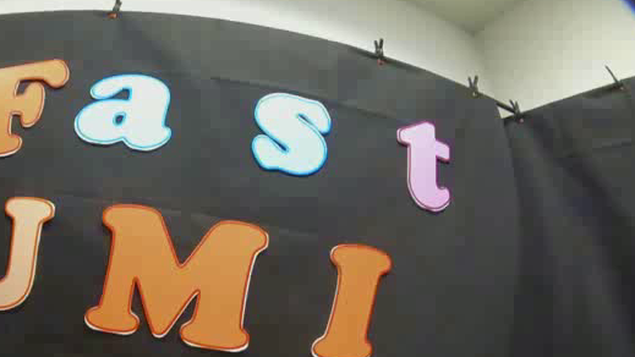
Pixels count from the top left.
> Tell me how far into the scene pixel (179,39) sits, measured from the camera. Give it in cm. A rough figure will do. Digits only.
93
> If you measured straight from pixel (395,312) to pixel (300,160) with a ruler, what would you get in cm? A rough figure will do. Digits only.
41
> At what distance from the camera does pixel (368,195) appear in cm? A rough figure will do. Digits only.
87
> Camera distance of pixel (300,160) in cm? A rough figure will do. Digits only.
86
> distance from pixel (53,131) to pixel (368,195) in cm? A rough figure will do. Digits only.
73
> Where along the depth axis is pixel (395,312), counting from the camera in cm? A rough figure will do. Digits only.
77
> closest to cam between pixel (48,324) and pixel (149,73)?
pixel (48,324)
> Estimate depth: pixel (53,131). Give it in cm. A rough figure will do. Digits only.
76
